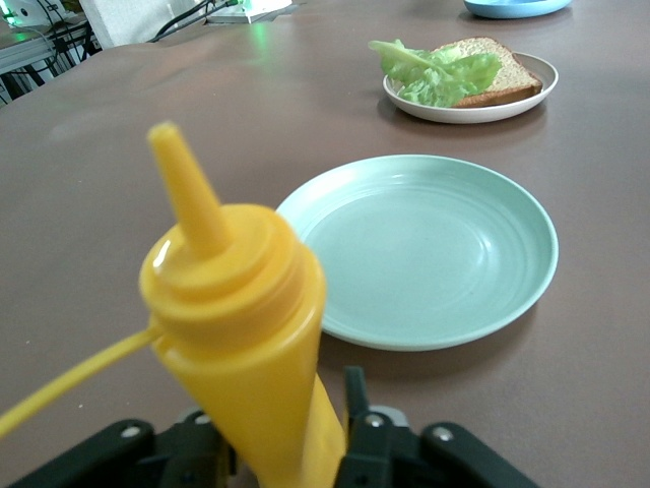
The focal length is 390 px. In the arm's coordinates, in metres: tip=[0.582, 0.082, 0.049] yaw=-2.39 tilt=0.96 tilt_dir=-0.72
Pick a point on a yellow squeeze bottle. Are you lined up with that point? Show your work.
Yellow squeeze bottle: pixel (234, 287)
Spot straight below the gripper: (301, 388)
Error right in the image ~ 0.005 m, after correcting for the viewing angle (in raw pixels, the point is left of the landing spot)
Error up in the image ~ -0.027 m, after correcting for the viewing angle (in raw pixels, the point is above the landing spot)
Image right, in the arm's axes = (cos(yaw), sin(yaw)) = (cos(-2.39), sin(-2.39)) = (-0.731, -0.683)
Image up, in the arm's axes = (-sin(yaw), cos(yaw)) = (0.683, -0.731)
Move = error right * image right + error up * image up = 0.005 * (-0.731, -0.683) + (-0.027) * (0.683, -0.731) = (-0.022, 0.016) m
Goal = tip + move = (0.582, 0.082) + (-0.022, 0.016) = (0.560, 0.098) m
Length of the move = sqrt((-0.022)**2 + 0.016**2) = 0.027 m
Lined up (within 0.02 m)? 0.027 >= 0.02, so no
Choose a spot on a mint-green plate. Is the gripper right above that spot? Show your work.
Mint-green plate: pixel (434, 248)
Spot straight below the gripper: (301, 388)
Error right in the image ~ 0.084 m
Error up in the image ~ 0.129 m
Image right, in the arm's axes = (cos(yaw), sin(yaw)) = (cos(-2.39), sin(-2.39)) = (-0.731, -0.683)
Image up, in the arm's axes = (-sin(yaw), cos(yaw)) = (0.683, -0.731)
Move = error right * image right + error up * image up = 0.084 * (-0.731, -0.683) + 0.129 * (0.683, -0.731) = (0.027, -0.152) m
Goal = tip + move = (0.582, 0.082) + (0.027, -0.152) = (0.609, -0.070) m
Length of the move = sqrt(0.027**2 + (-0.152)**2) = 0.154 m
Lined up (within 0.02 m)? 0.154 >= 0.02, so no
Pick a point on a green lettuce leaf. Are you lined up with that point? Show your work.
Green lettuce leaf: pixel (439, 78)
Spot straight below the gripper: (301, 388)
Error right in the image ~ 0.142 m
Error up in the image ~ 0.378 m
Image right, in the arm's axes = (cos(yaw), sin(yaw)) = (cos(-2.39), sin(-2.39)) = (-0.731, -0.683)
Image up, in the arm's axes = (-sin(yaw), cos(yaw)) = (0.683, -0.731)
Move = error right * image right + error up * image up = 0.142 * (-0.731, -0.683) + 0.378 * (0.683, -0.731) = (0.154, -0.373) m
Goal = tip + move = (0.582, 0.082) + (0.154, -0.373) = (0.736, -0.291) m
Length of the move = sqrt(0.154**2 + (-0.373)**2) = 0.404 m
Lined up (within 0.02 m)? 0.404 >= 0.02, so no
